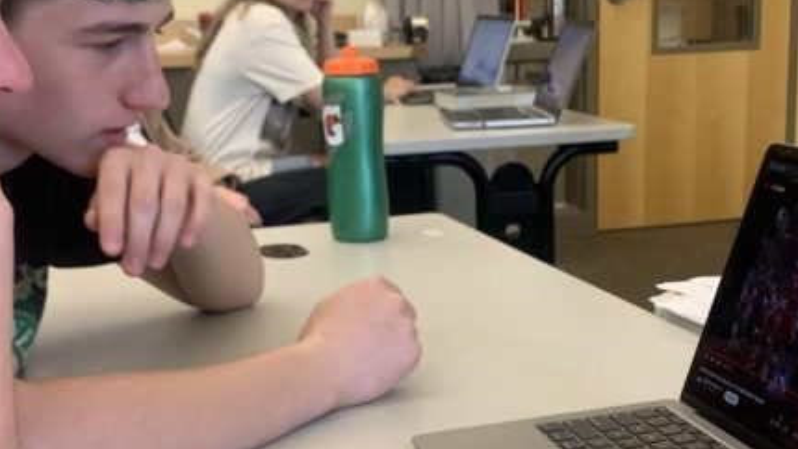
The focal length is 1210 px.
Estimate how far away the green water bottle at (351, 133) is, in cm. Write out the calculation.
Endpoints: (350, 47), (360, 243)
Physical size ≈ 27.2 cm
Apparent size = √((360 − 350)² + (243 − 47)²) = 196 px
Distance = focal length × physical size / apparent size = 1210 × 27.2 / 196 = 167.9 cm
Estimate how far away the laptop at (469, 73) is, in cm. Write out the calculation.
Endpoints: (507, 16), (426, 102)
Physical size ≈ 38.2 cm
Apparent size = √((507 − 426)² + (102 − 16)²) = 118 px
Distance = focal length × physical size / apparent size = 1210 × 38.2 / 118 = 391.7 cm
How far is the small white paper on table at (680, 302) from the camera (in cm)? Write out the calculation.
Endpoints: (649, 298), (714, 298)
Physical size ≈ 6.8 cm
Apparent size = 714 − 649 = 65 px
Distance = focal length × physical size / apparent size = 1210 × 6.8 / 65 = 126.6 cm
